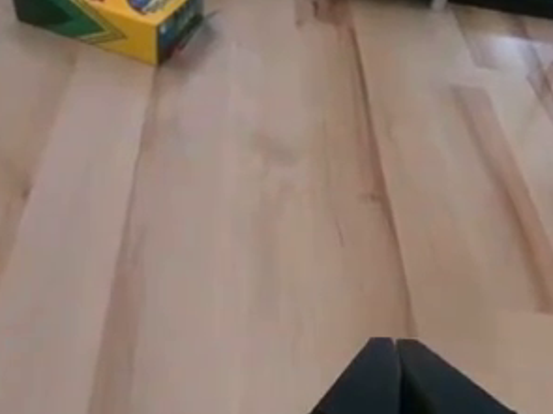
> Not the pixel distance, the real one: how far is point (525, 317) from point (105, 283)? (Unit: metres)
0.203 metres
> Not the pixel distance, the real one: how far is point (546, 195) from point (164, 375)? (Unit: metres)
0.254 metres
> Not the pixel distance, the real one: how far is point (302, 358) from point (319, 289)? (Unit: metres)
0.040 metres
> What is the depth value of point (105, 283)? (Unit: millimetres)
278 millimetres
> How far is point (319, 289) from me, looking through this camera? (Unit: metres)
0.291 metres
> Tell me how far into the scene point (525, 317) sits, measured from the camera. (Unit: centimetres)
29.3 centimetres
